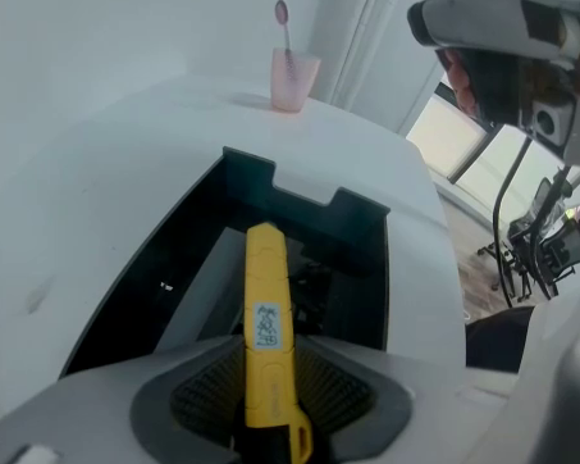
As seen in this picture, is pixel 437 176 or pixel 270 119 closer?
pixel 270 119

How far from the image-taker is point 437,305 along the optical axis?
0.516 ft

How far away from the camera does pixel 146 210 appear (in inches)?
5.44

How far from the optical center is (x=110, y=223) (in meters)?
0.12

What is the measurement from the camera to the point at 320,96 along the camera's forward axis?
4.177ft

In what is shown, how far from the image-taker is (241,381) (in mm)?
83

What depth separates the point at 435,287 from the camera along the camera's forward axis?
6.67 inches

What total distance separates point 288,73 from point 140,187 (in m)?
0.27

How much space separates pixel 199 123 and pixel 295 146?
137mm

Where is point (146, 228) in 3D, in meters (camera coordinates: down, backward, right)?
(-0.004, -0.129, -0.113)

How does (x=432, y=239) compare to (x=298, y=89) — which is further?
(x=298, y=89)

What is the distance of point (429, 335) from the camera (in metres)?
0.14

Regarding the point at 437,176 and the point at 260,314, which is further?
the point at 437,176

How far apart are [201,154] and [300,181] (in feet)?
0.37

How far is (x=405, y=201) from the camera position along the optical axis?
0.24m

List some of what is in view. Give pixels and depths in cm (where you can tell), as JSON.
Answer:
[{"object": "box", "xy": [356, 272]}, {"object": "cup", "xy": [296, 77], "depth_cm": 26.4}]

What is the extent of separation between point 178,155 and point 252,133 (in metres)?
0.10

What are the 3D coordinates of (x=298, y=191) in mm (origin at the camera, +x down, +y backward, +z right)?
(-41, -196, 9)
